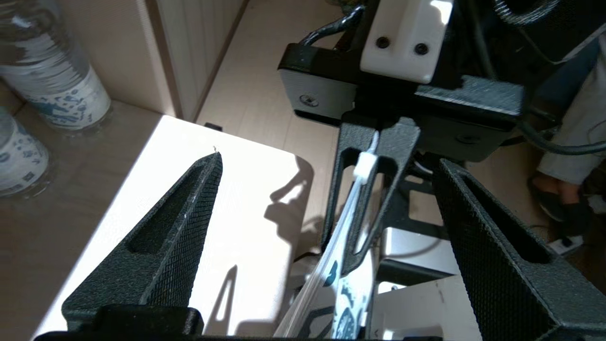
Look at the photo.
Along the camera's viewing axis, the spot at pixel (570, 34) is 30.3 cm out.
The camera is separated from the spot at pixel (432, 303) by 28.8 cm.
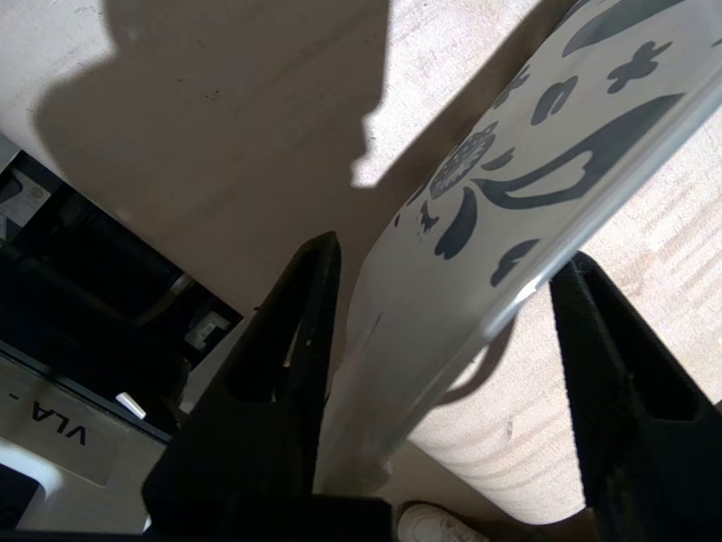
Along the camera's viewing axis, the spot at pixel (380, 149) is 16.6 cm out.
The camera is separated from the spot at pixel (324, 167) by 16.6 cm.
